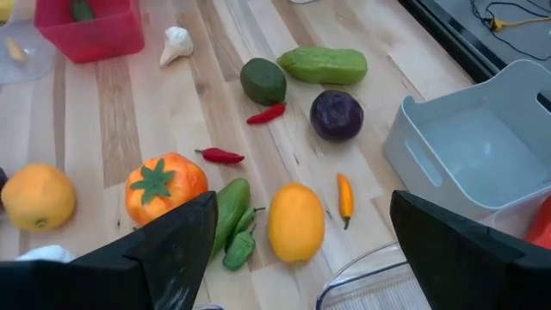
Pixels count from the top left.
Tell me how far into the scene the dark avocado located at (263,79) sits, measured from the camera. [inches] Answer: 14.3
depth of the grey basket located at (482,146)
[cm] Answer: 36.2
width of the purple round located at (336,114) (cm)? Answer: 6.3
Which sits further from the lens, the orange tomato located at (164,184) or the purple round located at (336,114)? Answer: purple round
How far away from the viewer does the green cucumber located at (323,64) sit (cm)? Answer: 38.2
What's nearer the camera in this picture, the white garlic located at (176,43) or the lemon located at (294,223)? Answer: lemon
